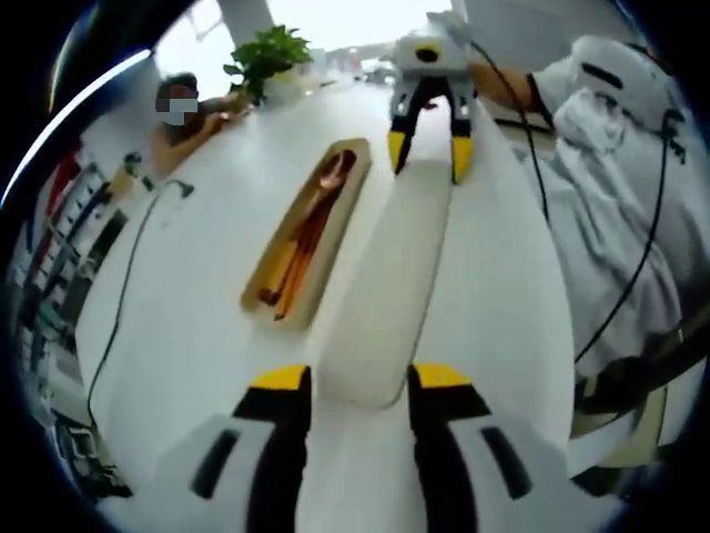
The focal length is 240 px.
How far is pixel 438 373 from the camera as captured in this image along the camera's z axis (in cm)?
9.3

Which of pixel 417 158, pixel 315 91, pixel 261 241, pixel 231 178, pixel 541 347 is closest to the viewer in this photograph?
pixel 541 347

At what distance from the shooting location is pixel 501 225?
0.566 ft

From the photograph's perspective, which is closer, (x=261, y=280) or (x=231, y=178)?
(x=261, y=280)

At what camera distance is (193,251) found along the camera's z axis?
25.3cm

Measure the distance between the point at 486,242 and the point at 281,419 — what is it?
180mm

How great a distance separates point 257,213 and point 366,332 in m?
0.20

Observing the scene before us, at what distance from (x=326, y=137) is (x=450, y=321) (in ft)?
1.15

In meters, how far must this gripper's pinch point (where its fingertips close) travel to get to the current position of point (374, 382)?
0.02

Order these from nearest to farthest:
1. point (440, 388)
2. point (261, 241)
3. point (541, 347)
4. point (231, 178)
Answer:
point (440, 388) < point (541, 347) < point (261, 241) < point (231, 178)

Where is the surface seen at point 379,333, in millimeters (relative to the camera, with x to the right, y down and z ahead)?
(12, 44, 145)

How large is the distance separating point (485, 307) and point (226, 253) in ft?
0.84

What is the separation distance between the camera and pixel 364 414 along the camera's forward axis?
0.12 metres

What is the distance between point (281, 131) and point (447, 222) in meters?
0.45

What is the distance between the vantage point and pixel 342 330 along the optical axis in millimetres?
152

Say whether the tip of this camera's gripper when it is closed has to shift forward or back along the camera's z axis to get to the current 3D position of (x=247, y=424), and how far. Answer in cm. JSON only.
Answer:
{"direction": "back", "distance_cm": 6.7}

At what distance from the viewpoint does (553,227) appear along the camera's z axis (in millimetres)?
169

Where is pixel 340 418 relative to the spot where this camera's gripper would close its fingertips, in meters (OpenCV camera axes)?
(-0.010, 0.042, -0.006)

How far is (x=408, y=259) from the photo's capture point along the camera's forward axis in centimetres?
17.3

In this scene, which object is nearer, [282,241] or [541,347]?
[541,347]

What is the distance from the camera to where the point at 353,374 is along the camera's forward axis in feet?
0.43

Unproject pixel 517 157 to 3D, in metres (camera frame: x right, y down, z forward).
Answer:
(0.205, -0.141, 0.229)

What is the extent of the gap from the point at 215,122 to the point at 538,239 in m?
1.22

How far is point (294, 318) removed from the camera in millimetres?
148

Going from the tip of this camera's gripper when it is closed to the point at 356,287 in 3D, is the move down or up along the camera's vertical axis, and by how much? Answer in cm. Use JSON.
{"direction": "up", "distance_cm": 3.4}

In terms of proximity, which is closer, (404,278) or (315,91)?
(404,278)

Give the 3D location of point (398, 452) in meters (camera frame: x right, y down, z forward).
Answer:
(0.022, 0.107, 0.099)
